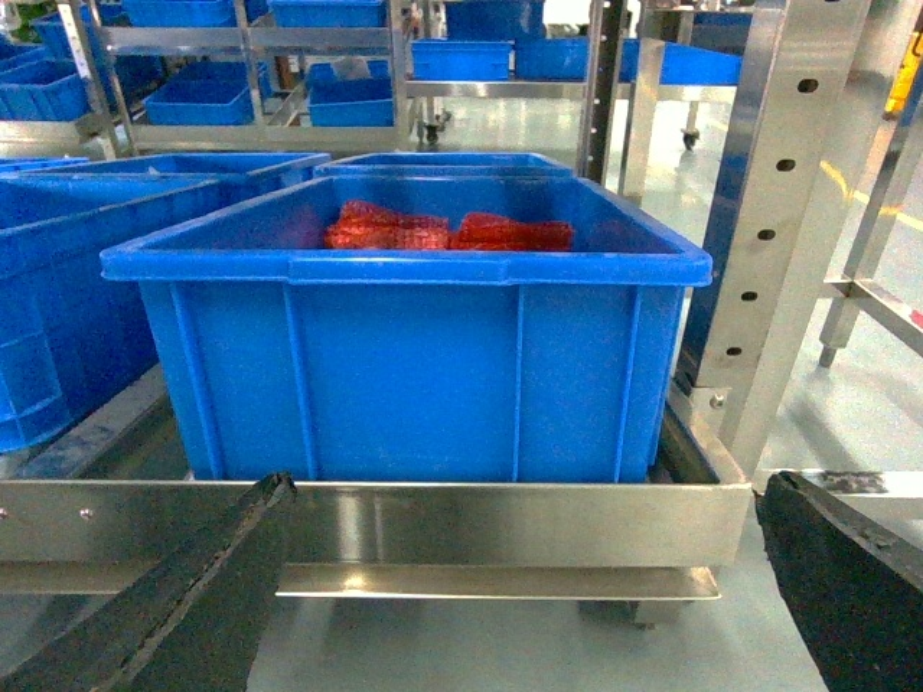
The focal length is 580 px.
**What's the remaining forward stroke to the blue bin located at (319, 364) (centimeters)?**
Roughly 22 centimetres ahead of the tips.

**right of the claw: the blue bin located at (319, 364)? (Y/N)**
N

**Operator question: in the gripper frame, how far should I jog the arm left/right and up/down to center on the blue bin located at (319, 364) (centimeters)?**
Move the gripper 10 centimetres left and 11 centimetres down.

